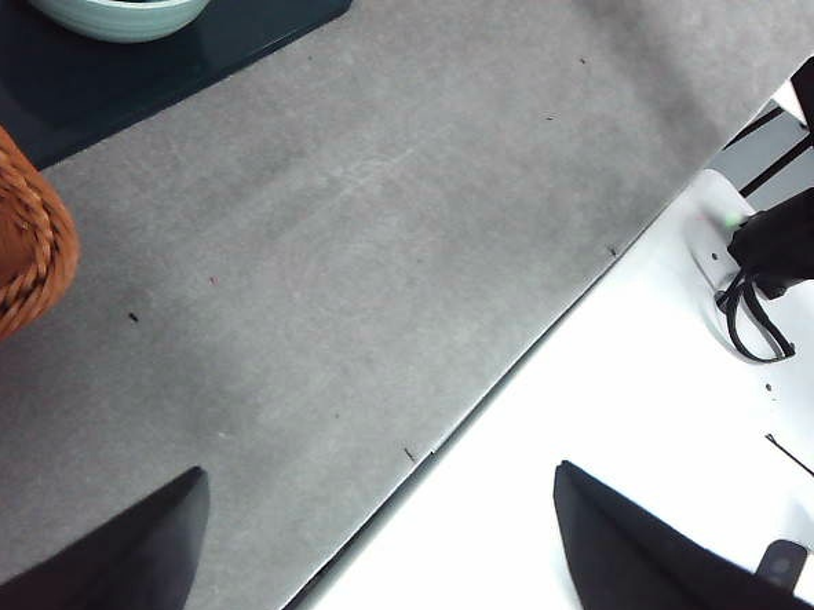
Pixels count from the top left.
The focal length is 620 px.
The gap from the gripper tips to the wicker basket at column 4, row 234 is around 209 millimeters.
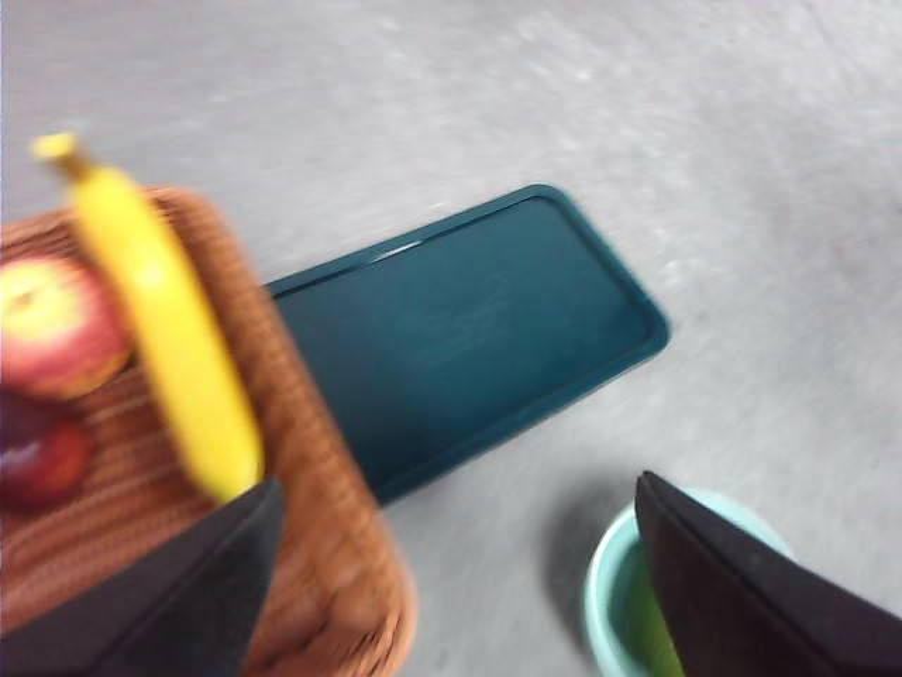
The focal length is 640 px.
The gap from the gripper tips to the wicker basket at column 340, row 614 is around 217 millimeters.
